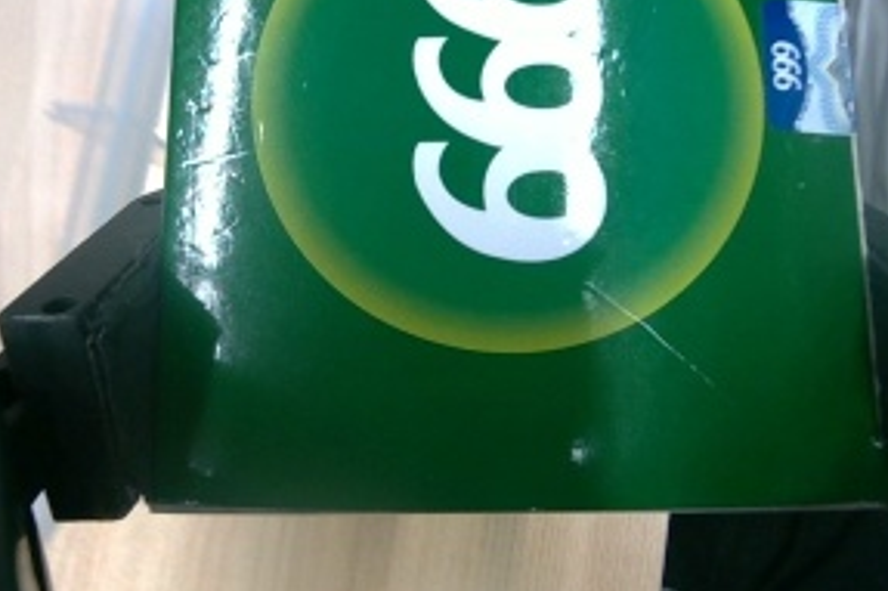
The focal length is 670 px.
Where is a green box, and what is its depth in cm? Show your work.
Location: (515, 310)
Endpoints: (168, 187), (855, 187)
Span in pixels = 855 - 168 = 687 px
True span ≈ 8.0 cm
Depth = focal length * true span / span in pixels = 670 * 8.0 / 687 = 7.8 cm
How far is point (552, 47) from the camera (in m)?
0.079
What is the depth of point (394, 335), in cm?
7.5
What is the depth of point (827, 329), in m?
0.074
